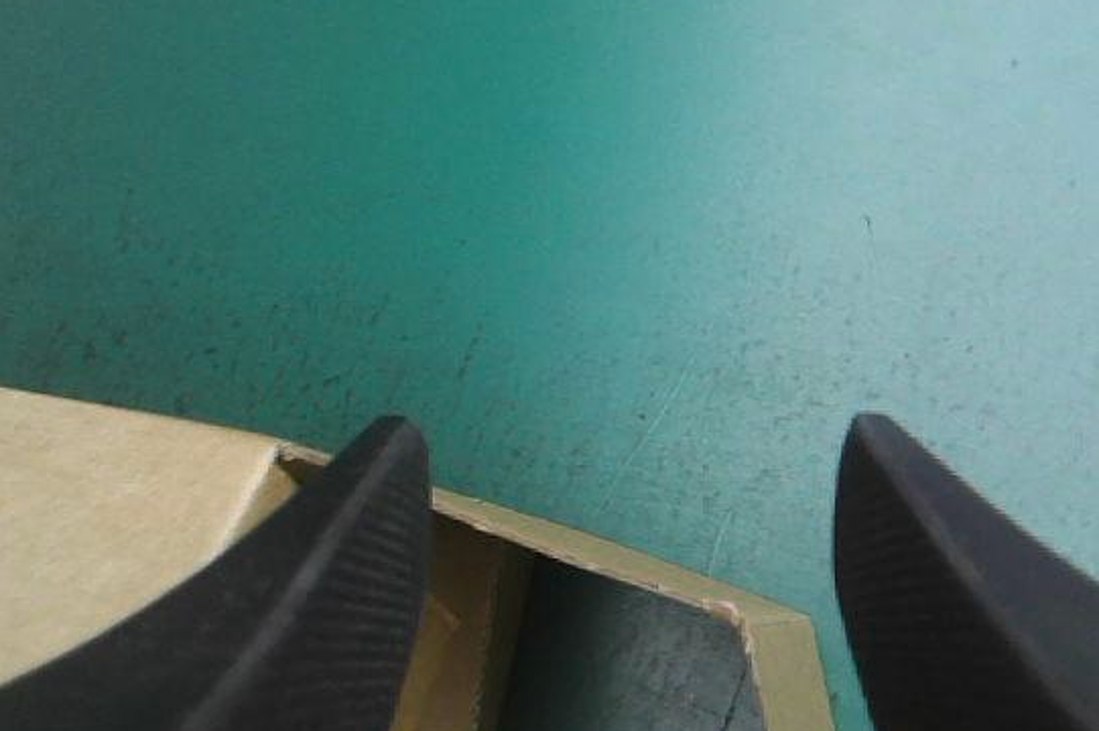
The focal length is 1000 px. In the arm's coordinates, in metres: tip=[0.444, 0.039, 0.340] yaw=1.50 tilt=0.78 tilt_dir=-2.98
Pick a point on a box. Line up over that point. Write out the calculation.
Box: at (98, 504)
Where the gripper would land: (775, 593)
Gap right in the image ≈ -0.140 m
Gap up in the image ≈ 0.010 m
Image right, in the arm's axes = (cos(yaw), sin(yaw)) = (cos(1.50), sin(1.50)) = (0.071, 0.997)
Image up, in the arm's axes = (-sin(yaw), cos(yaw)) = (-0.997, 0.071)
Move = gap right × image right + gap up × image up = -0.140 × (0.071, 0.997) + 0.010 × (-0.997, 0.071) = (-0.020, -0.139) m
Target = tip + move = (0.444, 0.039) + (-0.020, -0.139) = (0.424, -0.100) m
Distance to move = √((-0.020)² + (-0.139)²) = 0.140 m
Lined up before moving (within 0.02 m)? 0.140 ≥ 0.02, so no
